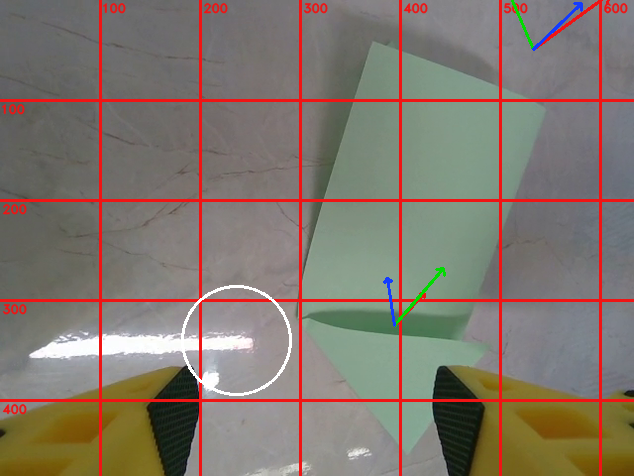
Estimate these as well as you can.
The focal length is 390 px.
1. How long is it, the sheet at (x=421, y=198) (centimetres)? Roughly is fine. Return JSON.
{"value_cm": 16}
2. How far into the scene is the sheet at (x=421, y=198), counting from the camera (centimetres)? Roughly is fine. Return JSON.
{"value_cm": 17}
